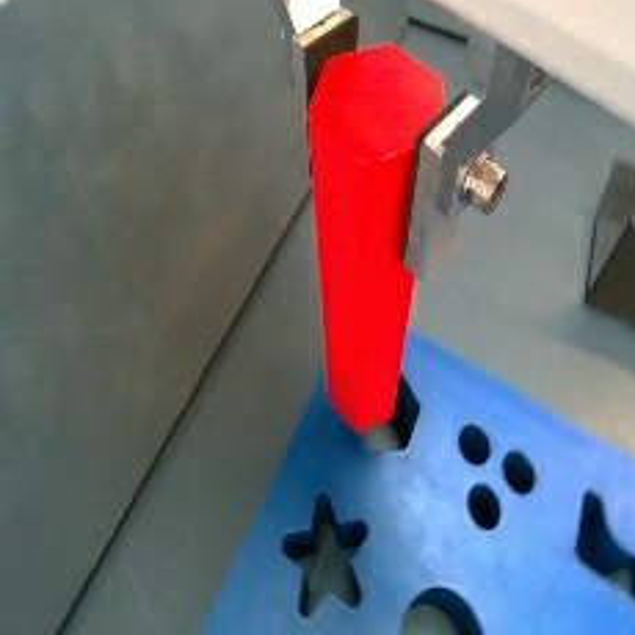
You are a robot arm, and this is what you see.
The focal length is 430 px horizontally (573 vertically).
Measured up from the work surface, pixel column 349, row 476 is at 4.8 cm.
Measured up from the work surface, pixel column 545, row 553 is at 4.9 cm.
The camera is 29.3 cm above the work surface.
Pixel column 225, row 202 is 4.6 cm above the work surface.
